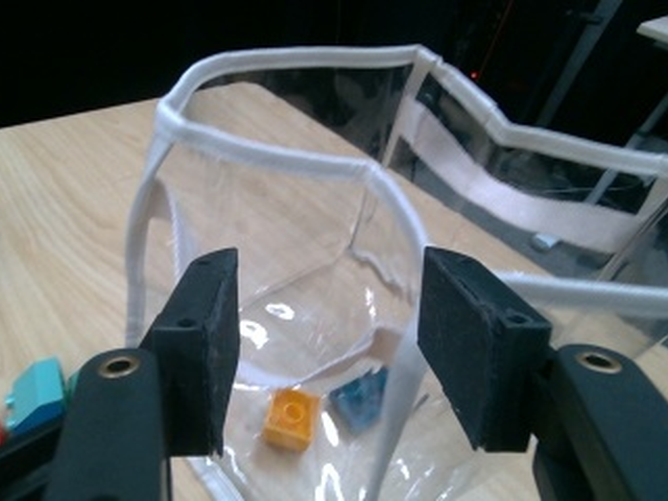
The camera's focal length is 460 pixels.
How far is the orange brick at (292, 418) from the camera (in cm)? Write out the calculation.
Actual span ≈ 2.9 cm
Edges: (269, 413), (313, 424)
Span in pixels = √((313 − 269)² + (424 − 413)²) = 45 px
Distance = focal length × actual span ÷ span in pixels = 460 × 2.9 ÷ 45 = 29.6 cm
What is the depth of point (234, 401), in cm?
31.8
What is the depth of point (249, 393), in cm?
32.4
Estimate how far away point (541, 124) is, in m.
1.934
